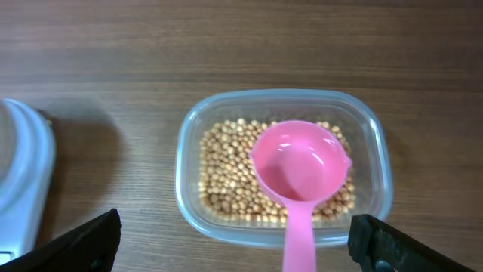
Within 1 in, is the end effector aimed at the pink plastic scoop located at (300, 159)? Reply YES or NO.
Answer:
NO
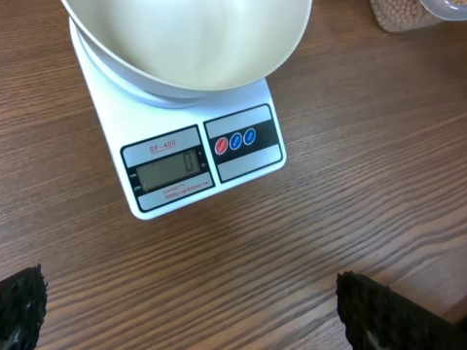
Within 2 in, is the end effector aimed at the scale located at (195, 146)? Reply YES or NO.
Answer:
YES
